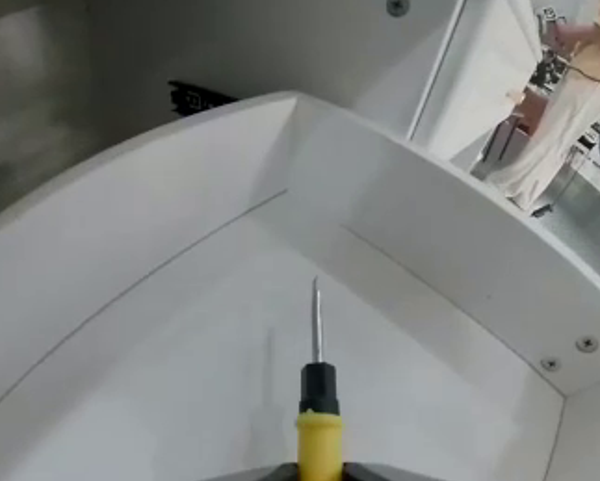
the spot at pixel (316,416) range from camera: 9.3 centimetres
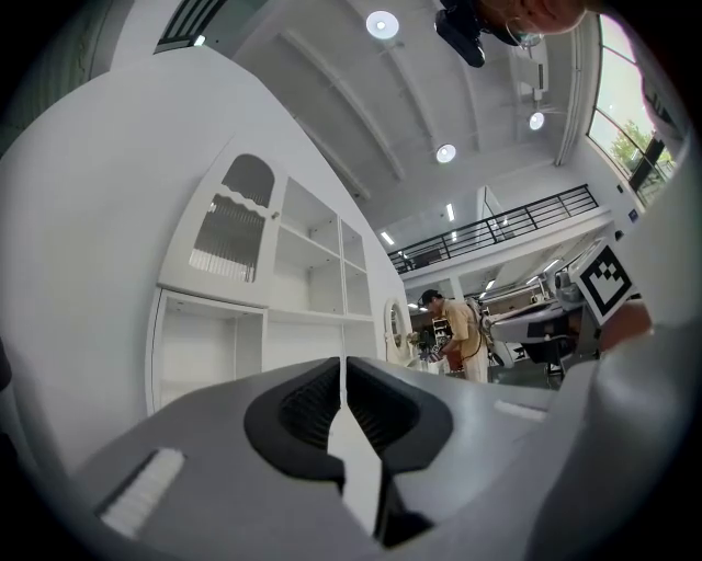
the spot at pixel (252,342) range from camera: 45.4 centimetres
